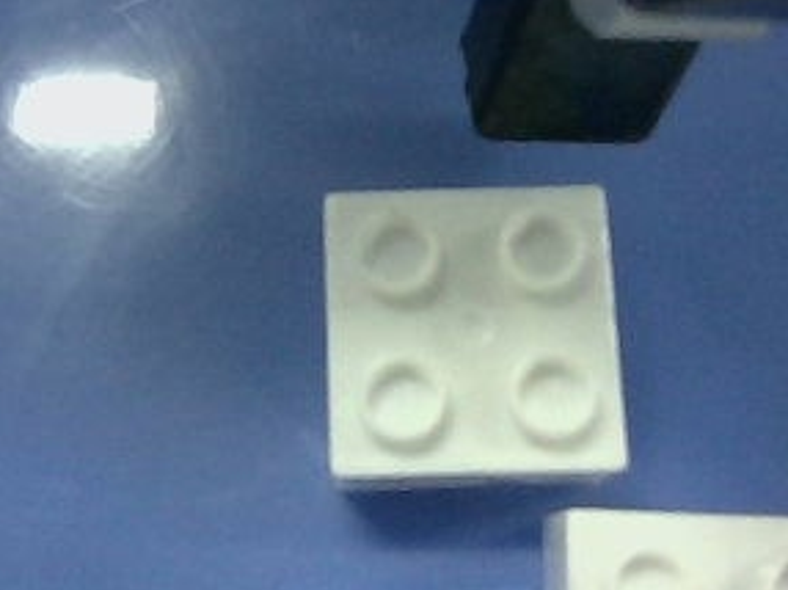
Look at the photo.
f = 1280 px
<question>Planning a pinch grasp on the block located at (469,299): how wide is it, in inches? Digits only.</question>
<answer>1.2</answer>
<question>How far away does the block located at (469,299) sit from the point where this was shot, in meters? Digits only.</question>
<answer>0.142</answer>
